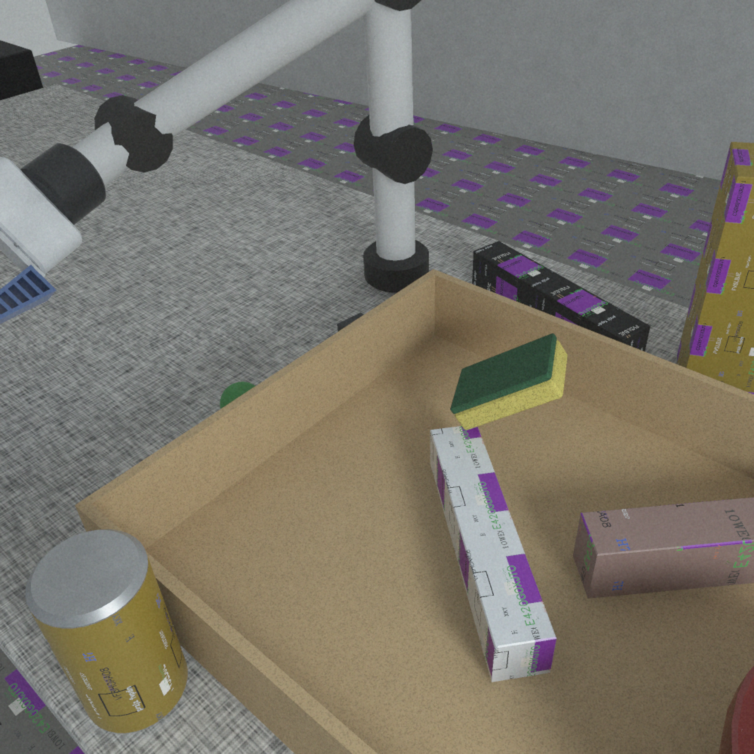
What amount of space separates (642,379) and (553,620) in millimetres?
227

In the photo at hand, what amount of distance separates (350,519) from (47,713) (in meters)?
0.964

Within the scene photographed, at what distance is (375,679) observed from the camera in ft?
1.603

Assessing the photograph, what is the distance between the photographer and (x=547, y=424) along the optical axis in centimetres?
67.1

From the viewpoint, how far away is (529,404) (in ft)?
1.892

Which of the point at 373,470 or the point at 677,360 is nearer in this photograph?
the point at 373,470

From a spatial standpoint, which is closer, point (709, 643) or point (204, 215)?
point (709, 643)

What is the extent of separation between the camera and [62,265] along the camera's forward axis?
3.093ft

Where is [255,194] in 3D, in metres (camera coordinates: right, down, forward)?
(-0.174, -0.261, 1.081)

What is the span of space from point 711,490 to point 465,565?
0.729 ft

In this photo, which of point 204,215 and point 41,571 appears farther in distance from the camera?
point 204,215

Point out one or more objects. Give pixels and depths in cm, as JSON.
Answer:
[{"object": "box", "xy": [491, 558], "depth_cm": 51.0}, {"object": "sponge", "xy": [510, 382], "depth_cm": 57.7}]

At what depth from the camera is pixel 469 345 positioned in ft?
2.486

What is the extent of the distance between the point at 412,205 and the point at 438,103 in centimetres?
268.0

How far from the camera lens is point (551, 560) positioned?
1.823 feet

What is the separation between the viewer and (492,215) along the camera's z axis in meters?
2.607

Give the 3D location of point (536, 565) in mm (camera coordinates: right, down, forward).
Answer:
(117, 138, 553)

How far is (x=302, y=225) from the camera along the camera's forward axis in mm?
997
